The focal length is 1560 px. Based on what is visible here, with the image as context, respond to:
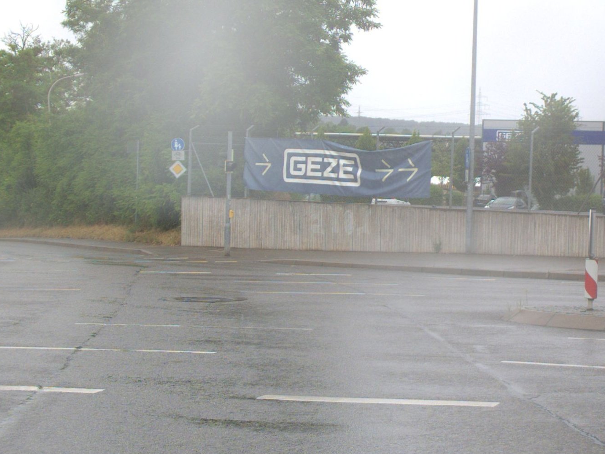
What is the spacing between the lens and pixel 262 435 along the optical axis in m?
9.98

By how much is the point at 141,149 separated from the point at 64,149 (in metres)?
13.8

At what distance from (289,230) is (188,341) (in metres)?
27.1

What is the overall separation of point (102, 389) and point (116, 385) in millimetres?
227

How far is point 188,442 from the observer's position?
32.1 ft

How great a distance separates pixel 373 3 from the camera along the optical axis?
51.1 meters

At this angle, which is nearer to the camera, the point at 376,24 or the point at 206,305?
the point at 206,305

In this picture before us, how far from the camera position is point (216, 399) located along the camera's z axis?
38.7 feet

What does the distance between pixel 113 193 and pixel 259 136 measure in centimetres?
2118

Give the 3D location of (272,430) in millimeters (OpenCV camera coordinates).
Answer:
(-199, 1326, 10283)

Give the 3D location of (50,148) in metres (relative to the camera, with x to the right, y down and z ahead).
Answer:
(-12.34, -3.79, 76.74)

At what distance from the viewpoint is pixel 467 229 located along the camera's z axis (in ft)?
131

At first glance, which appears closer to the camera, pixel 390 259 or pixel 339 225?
pixel 390 259

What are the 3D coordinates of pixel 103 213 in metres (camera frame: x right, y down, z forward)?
(-8.51, -0.57, 67.10)

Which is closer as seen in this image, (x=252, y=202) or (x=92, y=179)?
(x=252, y=202)

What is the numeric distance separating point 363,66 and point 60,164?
29.5 m

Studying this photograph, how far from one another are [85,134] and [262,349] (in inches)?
2257

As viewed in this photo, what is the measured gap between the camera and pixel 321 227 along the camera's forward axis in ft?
143

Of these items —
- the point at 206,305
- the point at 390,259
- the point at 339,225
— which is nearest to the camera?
the point at 206,305

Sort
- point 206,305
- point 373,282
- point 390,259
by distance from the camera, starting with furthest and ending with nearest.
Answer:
1. point 390,259
2. point 373,282
3. point 206,305

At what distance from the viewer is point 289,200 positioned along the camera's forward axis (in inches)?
1746

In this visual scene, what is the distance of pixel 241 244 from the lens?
41.5 metres

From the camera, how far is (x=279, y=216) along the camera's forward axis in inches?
1759
